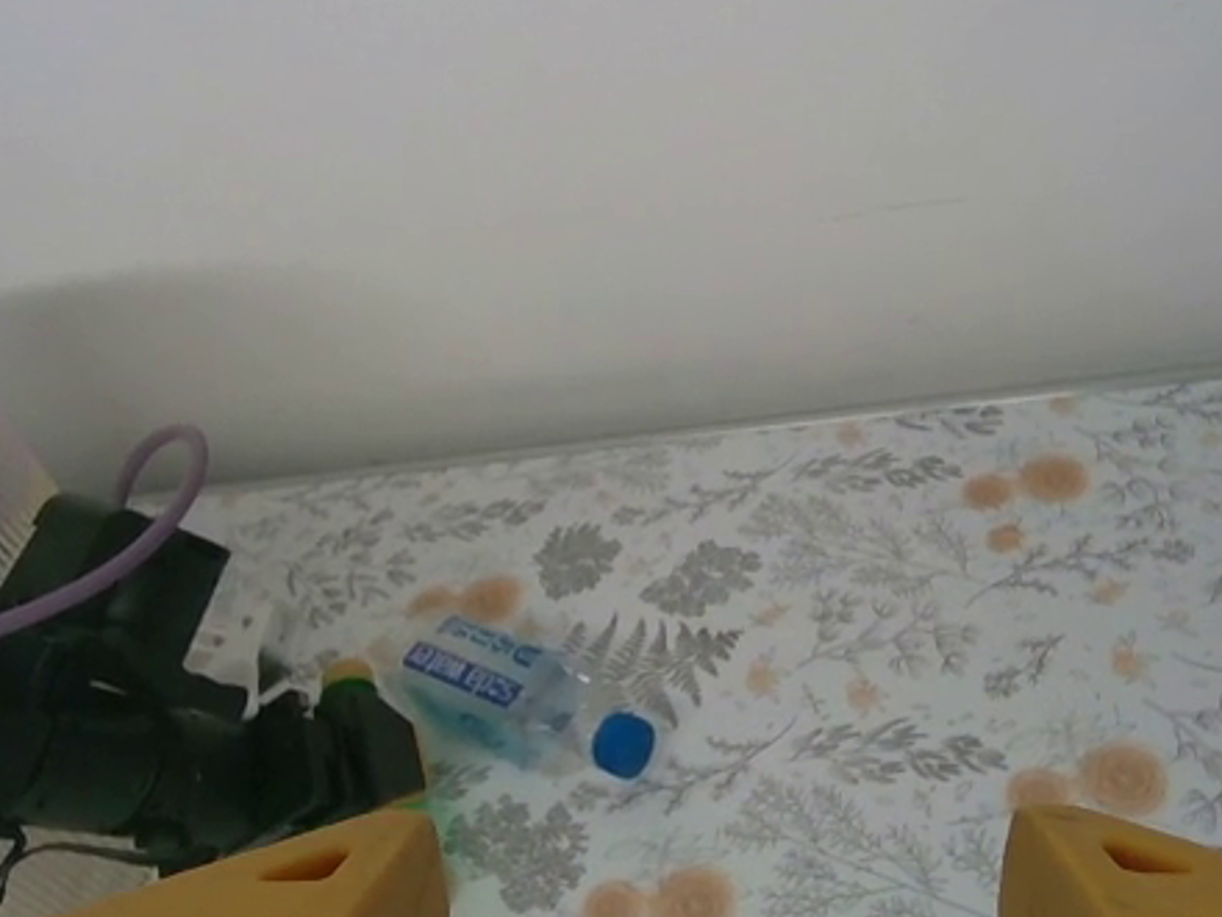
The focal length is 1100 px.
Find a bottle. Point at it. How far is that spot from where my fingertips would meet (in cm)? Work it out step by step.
Where the fingertips would meet: pixel (723, 866), depth ~ 9.4 cm
Bottle: pixel (495, 690), depth ~ 57.4 cm
Ahead = object depth - fingertip depth = 57.4 - 9.4 = 48.0 cm
Right of the fingertips ~ -11.6 cm
Down from the fingertips ~ 8.3 cm
Straight-line distance = sqrt(ahead**2 + right**2 + down**2) = sqrt(48.0**2 + (-11.6)**2 + 8.3**2) = 50.1 cm
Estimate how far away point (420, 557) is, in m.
0.74
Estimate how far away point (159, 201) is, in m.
0.72
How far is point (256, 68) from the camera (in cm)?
65.4
